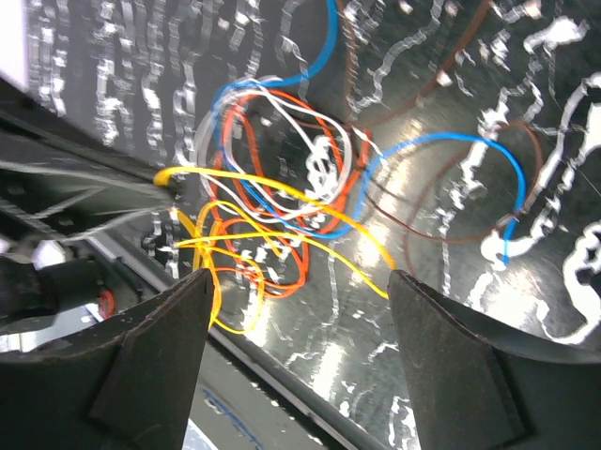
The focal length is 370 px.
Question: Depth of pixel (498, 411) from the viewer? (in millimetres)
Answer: 66mm.

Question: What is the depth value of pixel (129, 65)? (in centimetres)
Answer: 38.6cm.

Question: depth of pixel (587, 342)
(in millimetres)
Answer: 189mm.

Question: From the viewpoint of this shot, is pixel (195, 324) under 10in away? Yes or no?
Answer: Yes.

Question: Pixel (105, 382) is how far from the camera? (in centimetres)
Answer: 6.9cm.

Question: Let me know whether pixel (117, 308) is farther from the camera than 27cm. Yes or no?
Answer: Yes.

